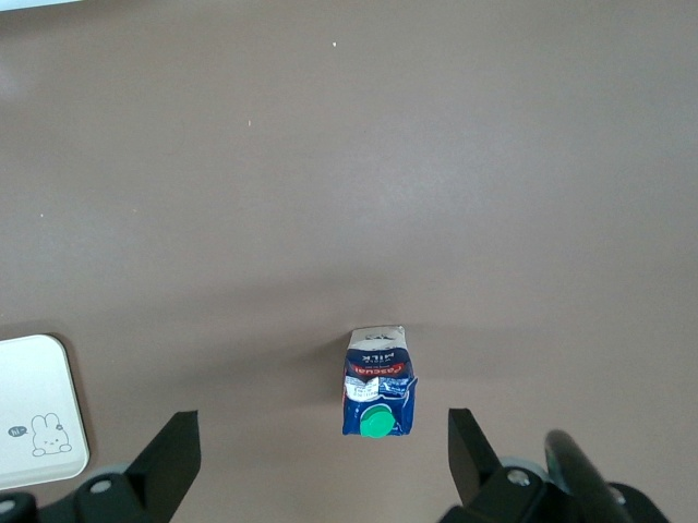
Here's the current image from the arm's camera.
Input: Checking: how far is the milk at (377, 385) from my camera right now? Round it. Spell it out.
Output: sixteen inches
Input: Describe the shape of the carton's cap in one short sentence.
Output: The cap is round.
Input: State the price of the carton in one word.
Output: Unknown
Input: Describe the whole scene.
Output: A small blue and white carton with a green cap lies on a plain greyish-beige surface. At the left edge is part of a white object with rounded corners and a rabbit drawing on it. Black gripper fingers reach in from the bottom of the view.
